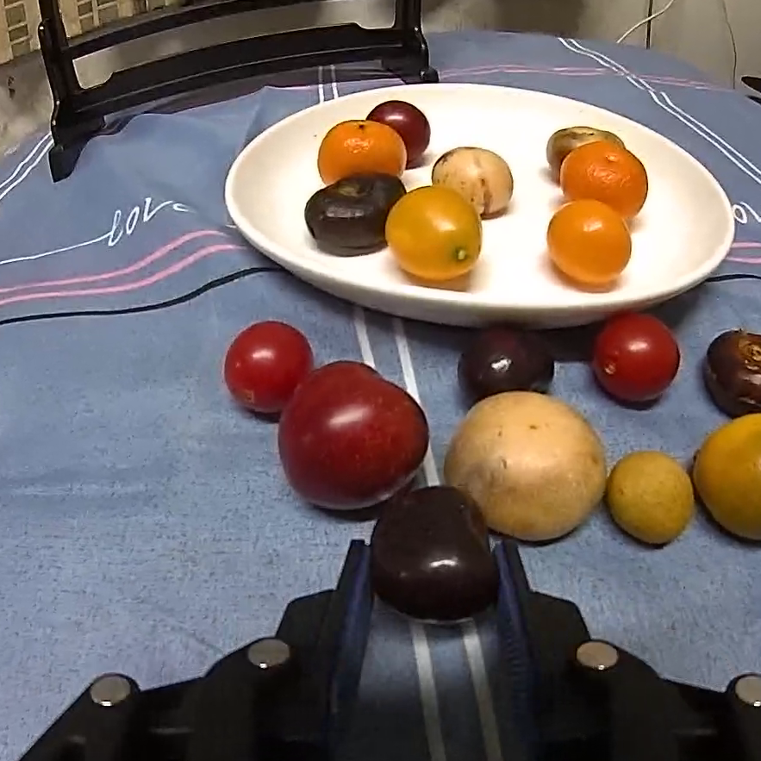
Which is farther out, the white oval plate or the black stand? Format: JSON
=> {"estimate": "black stand"}
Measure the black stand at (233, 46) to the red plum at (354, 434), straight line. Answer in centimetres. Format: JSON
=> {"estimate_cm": 46.0}
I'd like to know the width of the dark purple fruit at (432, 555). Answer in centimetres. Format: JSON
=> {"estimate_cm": 2.6}
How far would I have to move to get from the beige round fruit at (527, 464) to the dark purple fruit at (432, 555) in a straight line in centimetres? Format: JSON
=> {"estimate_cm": 3.8}
